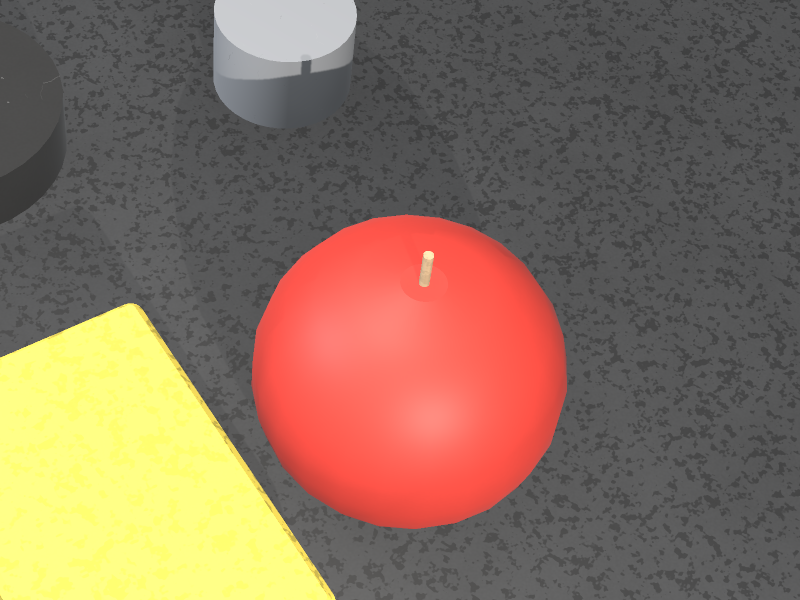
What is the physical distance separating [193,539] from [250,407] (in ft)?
0.219

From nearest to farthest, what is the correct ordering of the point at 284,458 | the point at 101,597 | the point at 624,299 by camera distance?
the point at 101,597 < the point at 284,458 < the point at 624,299

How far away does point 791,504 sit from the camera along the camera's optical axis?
0.461 meters

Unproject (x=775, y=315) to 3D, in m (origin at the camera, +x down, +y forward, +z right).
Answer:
(0.004, 0.499, 0.107)

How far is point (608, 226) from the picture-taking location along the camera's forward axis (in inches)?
20.21

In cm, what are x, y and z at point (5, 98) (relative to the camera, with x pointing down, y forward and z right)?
(-5.7, 49.6, -11.2)

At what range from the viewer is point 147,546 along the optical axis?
1.314 ft

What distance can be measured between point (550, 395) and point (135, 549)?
0.103 metres

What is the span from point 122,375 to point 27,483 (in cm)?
3.7

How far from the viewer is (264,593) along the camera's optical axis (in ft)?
1.299

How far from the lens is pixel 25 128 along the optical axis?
1.608ft

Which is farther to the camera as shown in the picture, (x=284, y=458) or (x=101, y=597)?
(x=284, y=458)

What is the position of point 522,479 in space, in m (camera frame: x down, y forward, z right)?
(0.043, 0.421, 0.029)

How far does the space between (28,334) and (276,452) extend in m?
0.091

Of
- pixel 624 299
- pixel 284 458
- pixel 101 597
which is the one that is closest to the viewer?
pixel 101 597

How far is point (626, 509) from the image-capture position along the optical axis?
455 mm

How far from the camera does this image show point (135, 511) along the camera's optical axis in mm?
406

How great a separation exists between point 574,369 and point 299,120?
115mm

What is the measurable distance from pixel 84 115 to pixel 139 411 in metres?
0.132

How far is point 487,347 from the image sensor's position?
0.399m

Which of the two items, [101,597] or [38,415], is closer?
[101,597]

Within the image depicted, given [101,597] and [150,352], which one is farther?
[150,352]

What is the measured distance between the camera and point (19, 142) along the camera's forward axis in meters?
0.487
